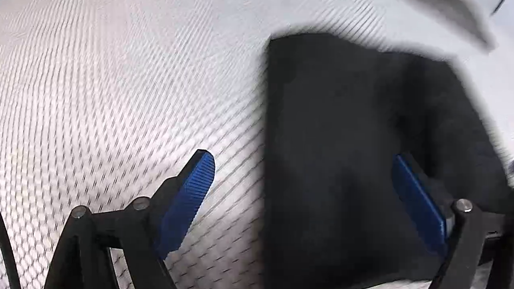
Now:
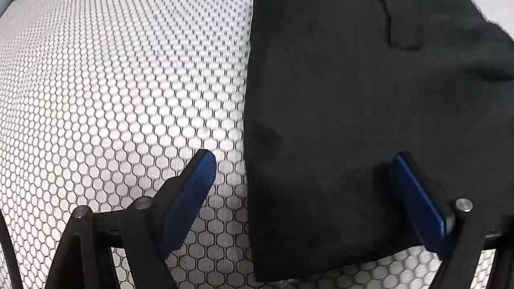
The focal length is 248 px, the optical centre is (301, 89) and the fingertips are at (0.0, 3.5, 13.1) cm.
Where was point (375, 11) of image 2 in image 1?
[376, 75]
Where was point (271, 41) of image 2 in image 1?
[284, 91]
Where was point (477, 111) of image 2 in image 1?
[461, 169]
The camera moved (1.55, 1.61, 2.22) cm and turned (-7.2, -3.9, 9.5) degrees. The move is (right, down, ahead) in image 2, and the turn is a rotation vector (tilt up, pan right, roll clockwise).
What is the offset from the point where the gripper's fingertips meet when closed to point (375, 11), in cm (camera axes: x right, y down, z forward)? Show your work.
Match in image 1: (376, 75)
Lens distortion: too large to triangulate
Estimated depth ~ 17.6 cm
Right of the camera ~ 5.6 cm
Down from the camera ~ -5.9 cm
From the fingertips = (right, down, depth) - fingertips = (5.6, -5.9, 17.6) - (0.0, 3.5, 13.1) = (5.6, -9.4, 4.5) cm
Is that point where the fingertips would close? no
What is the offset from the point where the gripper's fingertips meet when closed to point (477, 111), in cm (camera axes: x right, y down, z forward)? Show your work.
Match in image 1: (461, 169)
Lens distortion: too large to triangulate
Estimated depth ~ 14.1 cm
Right of the camera ~ 12.3 cm
Down from the camera ~ 1.6 cm
From the fingertips = (right, down, depth) - fingertips = (12.3, 1.6, 14.1) - (0.0, 3.5, 13.1) = (12.3, -1.9, 1.0) cm
Is that point where the fingertips would close? no
